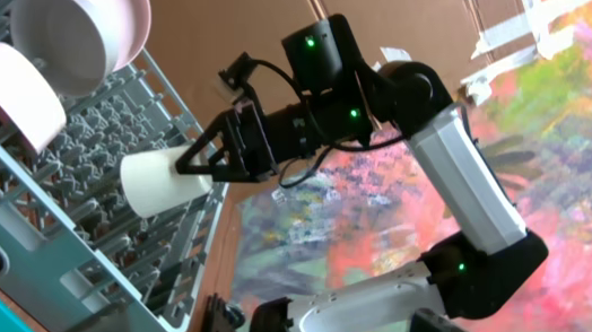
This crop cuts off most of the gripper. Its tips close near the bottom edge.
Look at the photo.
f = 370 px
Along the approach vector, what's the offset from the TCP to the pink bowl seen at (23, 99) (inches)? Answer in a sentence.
The along-axis distance from the fingertips to the pink bowl seen at (23, 99) works out to 10.7 in.

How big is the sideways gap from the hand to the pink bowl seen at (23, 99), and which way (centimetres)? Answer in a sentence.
The side offset from the fingertips to the pink bowl seen at (23, 99) works out to 23.1 cm to the left.

